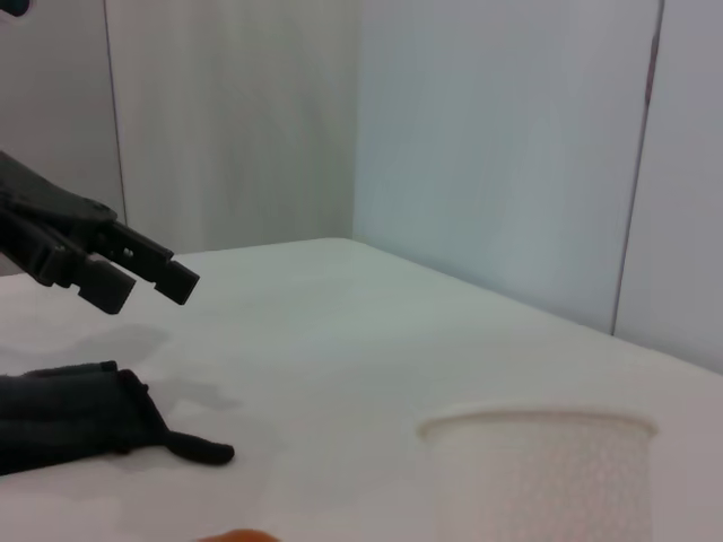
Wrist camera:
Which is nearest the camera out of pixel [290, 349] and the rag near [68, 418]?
The rag near [68, 418].
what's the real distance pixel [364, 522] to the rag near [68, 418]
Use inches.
Approximately 6.3 inches.
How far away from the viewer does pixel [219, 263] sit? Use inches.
Approximately 27.2 inches.
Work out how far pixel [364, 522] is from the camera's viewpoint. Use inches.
Approximately 11.8 inches.
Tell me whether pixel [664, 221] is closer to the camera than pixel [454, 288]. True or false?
True.
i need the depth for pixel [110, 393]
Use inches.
Approximately 14.0 inches.
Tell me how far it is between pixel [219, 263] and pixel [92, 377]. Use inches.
Approximately 13.4 inches.
